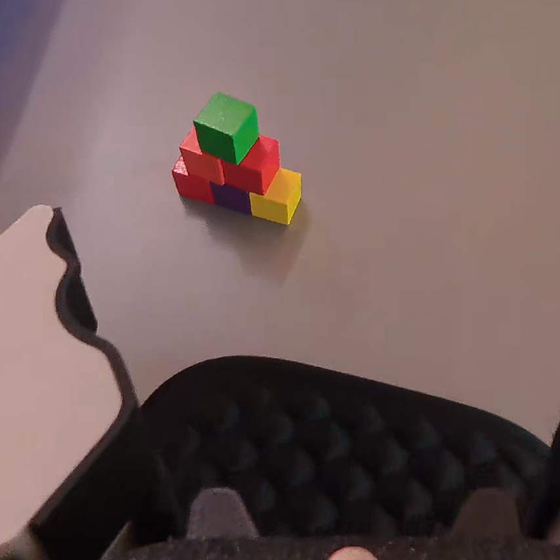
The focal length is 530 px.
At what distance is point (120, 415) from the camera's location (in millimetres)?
76

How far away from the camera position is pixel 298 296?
0.848 feet

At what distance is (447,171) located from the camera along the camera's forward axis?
0.940 ft

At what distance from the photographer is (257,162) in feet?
0.797

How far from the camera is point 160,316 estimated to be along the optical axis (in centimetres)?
25.8

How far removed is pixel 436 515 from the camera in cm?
19.6

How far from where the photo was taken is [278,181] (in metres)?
0.262
